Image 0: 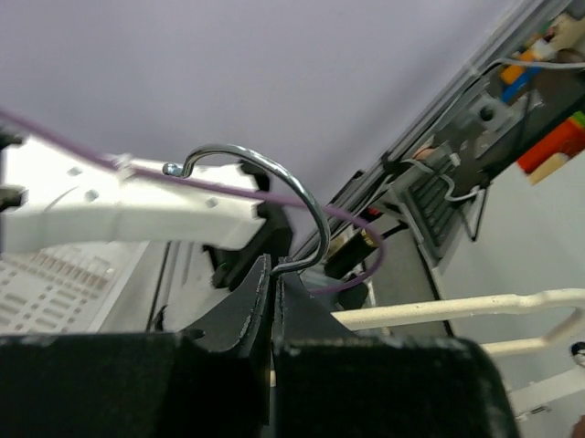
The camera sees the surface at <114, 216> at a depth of 24 cm.
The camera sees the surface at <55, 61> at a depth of 55 cm.
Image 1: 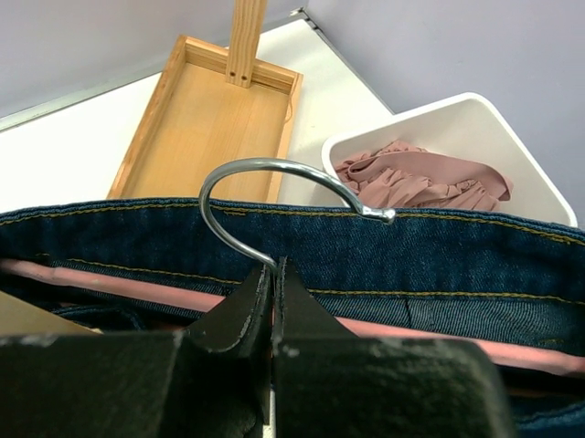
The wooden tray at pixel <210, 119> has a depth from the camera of 64 cm.
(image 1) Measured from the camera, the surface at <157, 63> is 67 cm away.
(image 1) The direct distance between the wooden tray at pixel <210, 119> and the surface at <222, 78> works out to 10 cm.
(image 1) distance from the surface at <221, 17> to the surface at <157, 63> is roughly 16 cm
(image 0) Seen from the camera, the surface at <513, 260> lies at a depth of 217 cm.
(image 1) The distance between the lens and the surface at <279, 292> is 10 cm.
